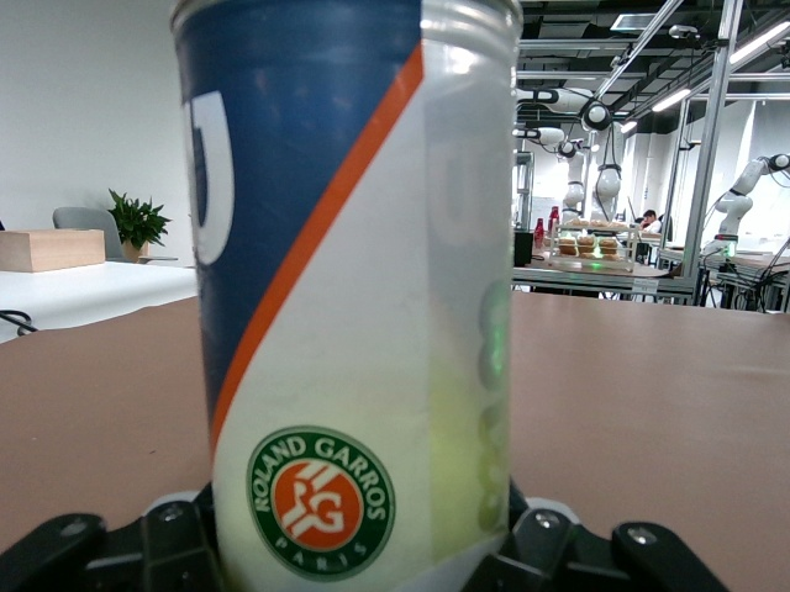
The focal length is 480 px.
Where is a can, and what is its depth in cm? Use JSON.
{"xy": [349, 122], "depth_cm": 8.0}
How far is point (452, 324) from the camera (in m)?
0.091
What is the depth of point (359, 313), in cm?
8.6
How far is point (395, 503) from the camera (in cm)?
9.1
